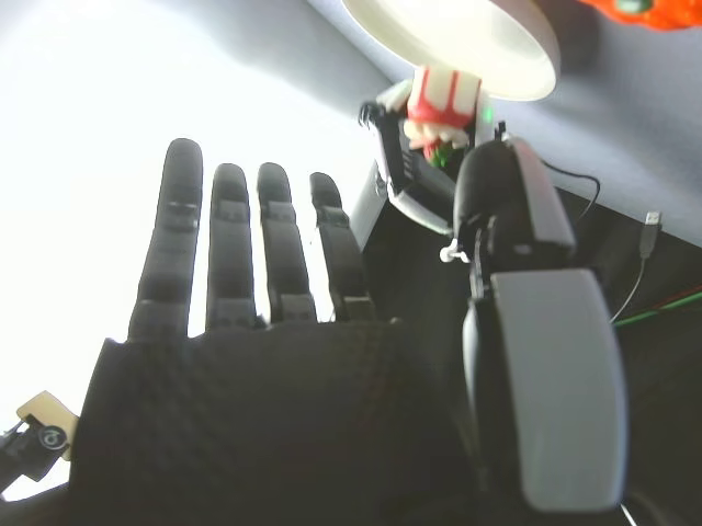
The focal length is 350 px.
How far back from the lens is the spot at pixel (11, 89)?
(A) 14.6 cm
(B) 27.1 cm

B

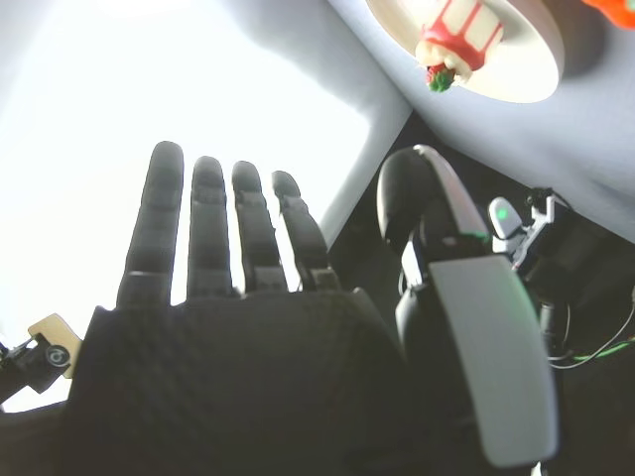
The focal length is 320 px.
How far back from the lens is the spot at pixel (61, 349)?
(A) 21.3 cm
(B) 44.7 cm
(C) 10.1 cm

A

